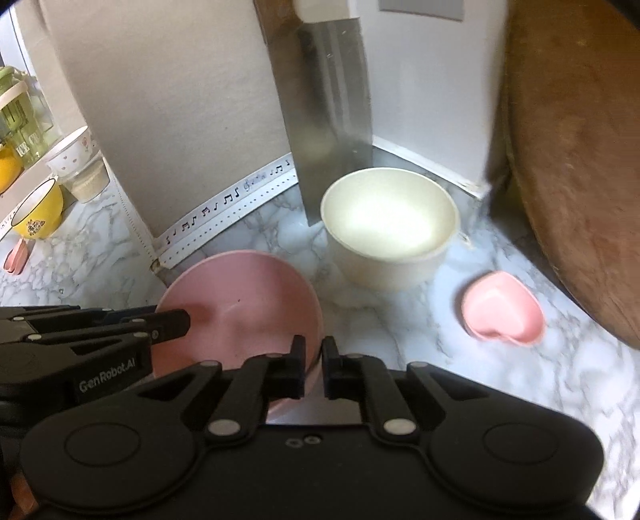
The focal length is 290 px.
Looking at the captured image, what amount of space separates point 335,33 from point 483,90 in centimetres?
12.5

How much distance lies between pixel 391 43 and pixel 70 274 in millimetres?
481

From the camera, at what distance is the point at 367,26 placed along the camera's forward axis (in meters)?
0.20

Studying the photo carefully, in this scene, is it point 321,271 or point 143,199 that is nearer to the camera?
point 143,199

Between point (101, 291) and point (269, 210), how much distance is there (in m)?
0.23

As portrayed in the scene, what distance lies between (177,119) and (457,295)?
262 mm

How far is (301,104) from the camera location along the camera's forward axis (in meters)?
0.21

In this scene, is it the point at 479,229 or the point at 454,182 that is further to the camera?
the point at 479,229

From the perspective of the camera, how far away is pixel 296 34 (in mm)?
168

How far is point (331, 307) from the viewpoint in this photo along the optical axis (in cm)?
24.7

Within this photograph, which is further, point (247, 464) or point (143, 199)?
point (143, 199)

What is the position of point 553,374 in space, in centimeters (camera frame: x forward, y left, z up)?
(17.7, -20.0, -8.5)

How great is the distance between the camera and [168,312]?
0.529 feet

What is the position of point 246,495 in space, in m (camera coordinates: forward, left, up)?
(0.038, 0.011, -0.037)

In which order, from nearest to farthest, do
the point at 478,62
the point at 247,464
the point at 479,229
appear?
the point at 247,464 → the point at 478,62 → the point at 479,229

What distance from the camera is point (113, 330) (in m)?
0.11

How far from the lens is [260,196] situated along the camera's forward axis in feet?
0.85

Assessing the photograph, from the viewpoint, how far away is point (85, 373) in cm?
7.6

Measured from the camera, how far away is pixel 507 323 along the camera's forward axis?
7.94 inches

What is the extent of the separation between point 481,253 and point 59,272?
0.55 m

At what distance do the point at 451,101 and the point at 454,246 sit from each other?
138 millimetres

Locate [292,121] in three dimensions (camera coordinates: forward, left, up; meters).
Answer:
(0.220, 0.017, 0.123)

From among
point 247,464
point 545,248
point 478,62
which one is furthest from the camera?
point 545,248
